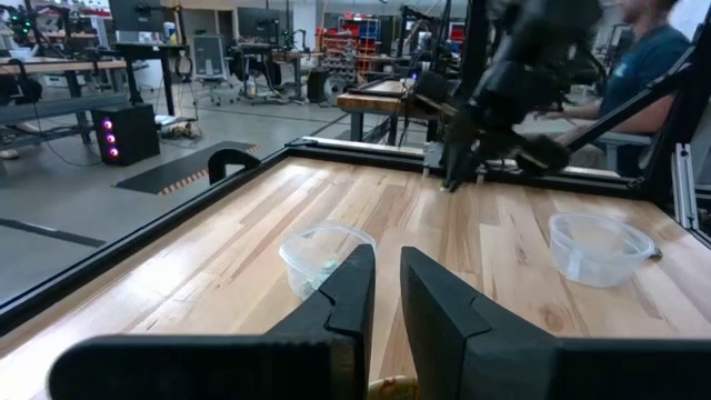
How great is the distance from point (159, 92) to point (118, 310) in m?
4.804

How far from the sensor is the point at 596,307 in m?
0.381

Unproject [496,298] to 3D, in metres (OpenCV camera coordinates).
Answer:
(0.150, 0.103, 0.390)

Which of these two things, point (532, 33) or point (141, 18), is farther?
point (141, 18)

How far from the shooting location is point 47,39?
2794 millimetres

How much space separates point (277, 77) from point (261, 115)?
765 mm

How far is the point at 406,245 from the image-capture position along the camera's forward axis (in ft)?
1.593

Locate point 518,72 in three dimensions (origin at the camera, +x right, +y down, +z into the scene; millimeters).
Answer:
(156, -127, 349)

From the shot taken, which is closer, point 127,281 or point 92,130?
point 127,281

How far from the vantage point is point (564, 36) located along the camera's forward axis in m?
0.341

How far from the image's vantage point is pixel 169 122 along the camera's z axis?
3.918 meters

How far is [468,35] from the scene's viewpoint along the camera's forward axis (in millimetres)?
628

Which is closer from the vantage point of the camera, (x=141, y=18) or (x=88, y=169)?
(x=88, y=169)

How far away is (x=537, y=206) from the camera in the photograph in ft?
2.035

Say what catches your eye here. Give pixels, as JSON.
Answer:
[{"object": "person", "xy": [656, 45]}]

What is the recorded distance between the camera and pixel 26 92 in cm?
284.9

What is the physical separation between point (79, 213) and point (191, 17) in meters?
3.290

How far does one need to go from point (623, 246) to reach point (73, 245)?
8.357ft
